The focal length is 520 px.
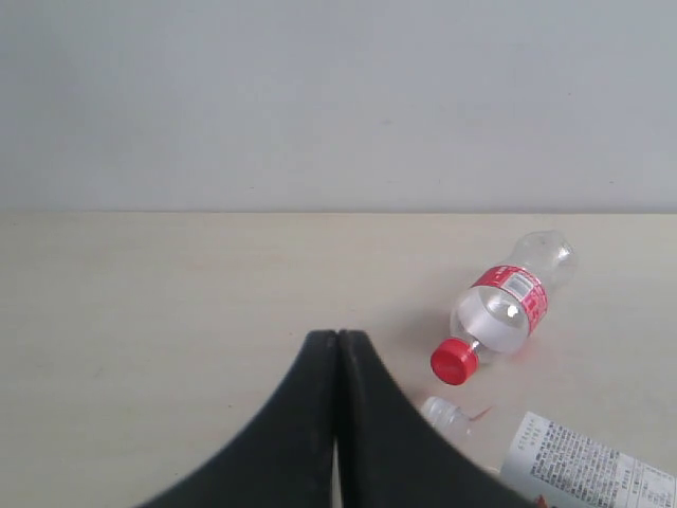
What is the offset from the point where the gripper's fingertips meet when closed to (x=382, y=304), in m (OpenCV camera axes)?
(0.044, 0.042, 0.399)

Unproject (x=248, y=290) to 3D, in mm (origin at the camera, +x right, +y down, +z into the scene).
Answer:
(-91, 61, 534)

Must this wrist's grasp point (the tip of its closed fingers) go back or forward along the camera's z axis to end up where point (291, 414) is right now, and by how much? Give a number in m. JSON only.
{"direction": "back", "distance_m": 0.039}

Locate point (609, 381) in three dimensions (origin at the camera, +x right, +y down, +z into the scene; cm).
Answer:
(22.4, 12.3, 43.0)

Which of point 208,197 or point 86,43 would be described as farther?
point 208,197

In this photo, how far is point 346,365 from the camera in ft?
0.32

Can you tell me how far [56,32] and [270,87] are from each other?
23.9cm

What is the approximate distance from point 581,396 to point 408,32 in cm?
42.3

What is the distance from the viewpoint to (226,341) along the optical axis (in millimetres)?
461

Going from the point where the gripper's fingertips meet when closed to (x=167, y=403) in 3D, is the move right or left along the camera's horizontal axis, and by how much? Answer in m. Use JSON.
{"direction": "left", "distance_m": 0.128}

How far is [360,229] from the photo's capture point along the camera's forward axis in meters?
0.67

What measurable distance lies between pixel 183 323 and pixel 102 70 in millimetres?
323

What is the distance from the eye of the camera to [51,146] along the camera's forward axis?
646mm

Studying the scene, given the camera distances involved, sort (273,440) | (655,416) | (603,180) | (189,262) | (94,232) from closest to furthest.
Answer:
(273,440) → (655,416) → (189,262) → (94,232) → (603,180)

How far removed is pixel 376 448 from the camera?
0.07 m

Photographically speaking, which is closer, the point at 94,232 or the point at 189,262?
the point at 189,262

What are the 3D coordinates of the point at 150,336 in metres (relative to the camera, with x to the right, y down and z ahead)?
(-0.165, 0.093, 0.464)

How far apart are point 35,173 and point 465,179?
1.829 ft

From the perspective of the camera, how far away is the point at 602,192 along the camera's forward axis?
2.415ft

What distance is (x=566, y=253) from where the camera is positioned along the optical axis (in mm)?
535

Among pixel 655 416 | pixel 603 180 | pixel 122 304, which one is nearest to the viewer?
pixel 655 416

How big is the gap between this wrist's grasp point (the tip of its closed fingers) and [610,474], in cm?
22.8

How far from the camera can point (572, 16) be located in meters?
0.61

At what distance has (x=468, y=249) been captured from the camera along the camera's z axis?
628 millimetres

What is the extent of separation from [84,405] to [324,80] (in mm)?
427

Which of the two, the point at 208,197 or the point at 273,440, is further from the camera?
the point at 208,197

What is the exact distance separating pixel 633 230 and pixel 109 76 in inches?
26.80
